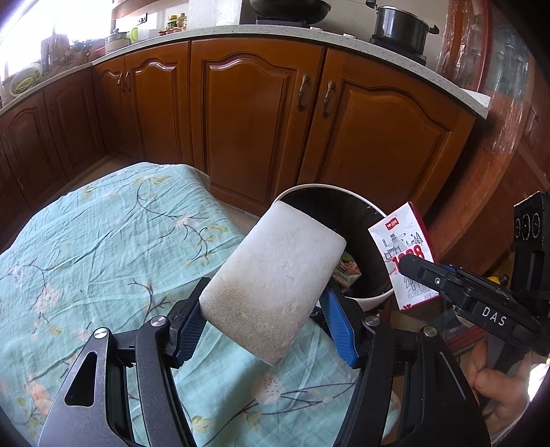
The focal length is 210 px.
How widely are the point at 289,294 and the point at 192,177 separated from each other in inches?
12.10

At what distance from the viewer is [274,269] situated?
101 mm

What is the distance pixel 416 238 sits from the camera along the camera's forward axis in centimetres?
14.1

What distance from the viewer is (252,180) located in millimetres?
789

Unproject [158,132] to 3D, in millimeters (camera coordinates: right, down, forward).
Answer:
(-495, -436, 834)

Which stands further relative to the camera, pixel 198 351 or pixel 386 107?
pixel 386 107

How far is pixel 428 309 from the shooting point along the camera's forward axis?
663 millimetres

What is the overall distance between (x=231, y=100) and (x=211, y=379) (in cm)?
71.3

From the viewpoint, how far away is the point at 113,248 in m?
0.231

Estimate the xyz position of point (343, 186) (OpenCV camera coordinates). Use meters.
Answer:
(0.253, -0.128, 0.645)

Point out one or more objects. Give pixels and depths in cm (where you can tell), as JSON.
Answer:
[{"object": "teal floral cloth", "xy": [102, 261], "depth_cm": 21.6}, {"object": "white foam block", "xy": [275, 281], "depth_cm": 9.7}, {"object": "speckled countertop", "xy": [275, 31]}]

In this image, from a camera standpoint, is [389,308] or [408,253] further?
[389,308]

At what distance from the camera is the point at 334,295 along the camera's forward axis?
94 mm

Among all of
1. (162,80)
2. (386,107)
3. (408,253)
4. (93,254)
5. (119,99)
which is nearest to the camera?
(408,253)

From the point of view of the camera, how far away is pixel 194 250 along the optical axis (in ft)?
0.811

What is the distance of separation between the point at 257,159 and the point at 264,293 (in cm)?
67.7

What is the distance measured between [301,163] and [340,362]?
595 millimetres

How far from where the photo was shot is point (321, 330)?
20.3 cm
